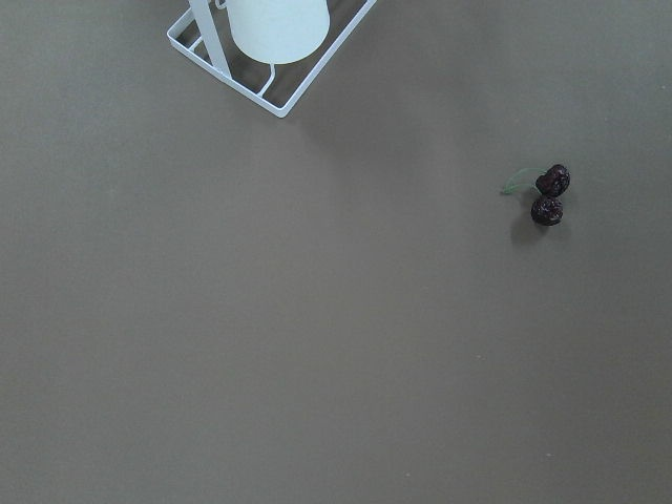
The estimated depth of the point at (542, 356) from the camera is 400 mm.
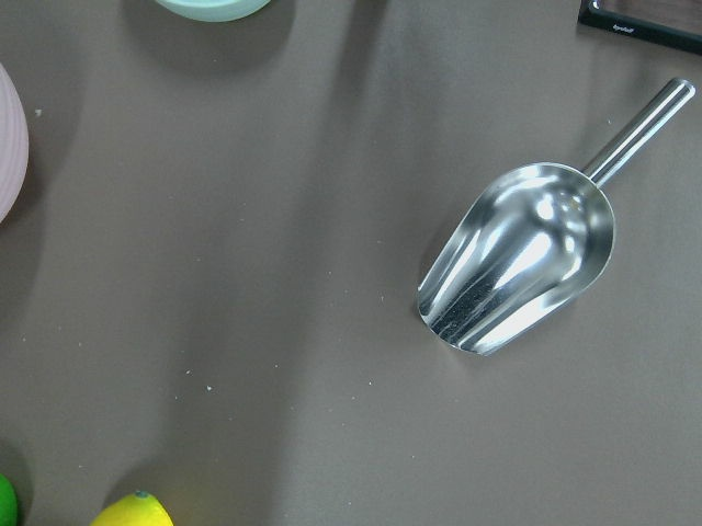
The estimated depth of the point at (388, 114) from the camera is 389 mm.
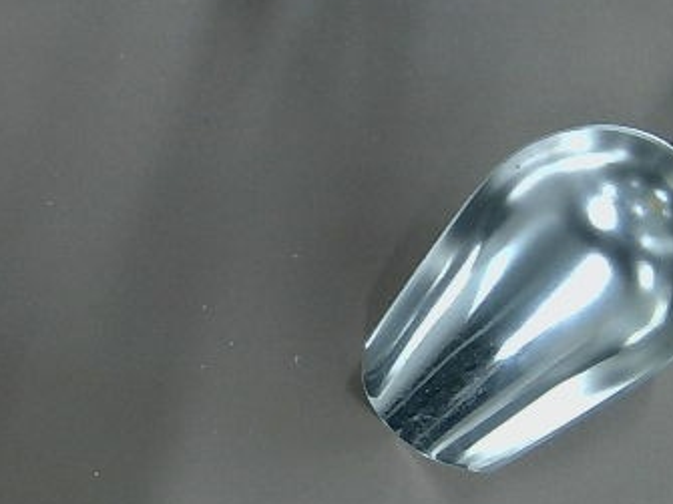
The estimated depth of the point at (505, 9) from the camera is 412 mm.
